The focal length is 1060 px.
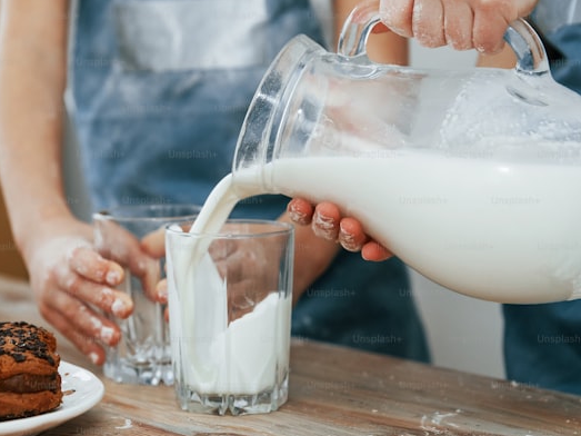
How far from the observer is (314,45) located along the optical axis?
3.09ft

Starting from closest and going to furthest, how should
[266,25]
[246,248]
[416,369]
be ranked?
[246,248]
[416,369]
[266,25]

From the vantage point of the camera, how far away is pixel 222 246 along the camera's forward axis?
94cm

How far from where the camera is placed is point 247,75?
4.91ft

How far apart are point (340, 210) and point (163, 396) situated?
257mm

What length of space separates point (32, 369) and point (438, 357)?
174 cm

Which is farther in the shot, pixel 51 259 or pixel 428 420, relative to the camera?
pixel 51 259

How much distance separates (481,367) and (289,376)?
4.52 ft

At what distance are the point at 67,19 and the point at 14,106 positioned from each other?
169 millimetres

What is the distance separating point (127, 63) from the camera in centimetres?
153

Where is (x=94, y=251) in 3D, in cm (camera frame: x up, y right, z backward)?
(-4, -21, -110)

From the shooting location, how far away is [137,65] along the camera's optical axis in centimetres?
153

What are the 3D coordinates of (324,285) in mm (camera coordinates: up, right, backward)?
(-96, 48, -1514)

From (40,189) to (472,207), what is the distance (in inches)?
27.7

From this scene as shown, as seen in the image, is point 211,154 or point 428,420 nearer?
point 428,420

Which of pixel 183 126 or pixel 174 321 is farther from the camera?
pixel 183 126

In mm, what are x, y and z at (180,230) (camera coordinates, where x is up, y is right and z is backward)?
(-12, -100, -957)

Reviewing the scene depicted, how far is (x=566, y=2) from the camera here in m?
1.23

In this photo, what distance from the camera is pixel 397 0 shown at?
896mm

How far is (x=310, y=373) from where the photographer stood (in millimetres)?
1120

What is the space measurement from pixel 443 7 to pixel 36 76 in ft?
2.59

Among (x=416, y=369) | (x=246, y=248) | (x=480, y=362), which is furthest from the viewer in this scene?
(x=480, y=362)

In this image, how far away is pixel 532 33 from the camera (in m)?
0.88
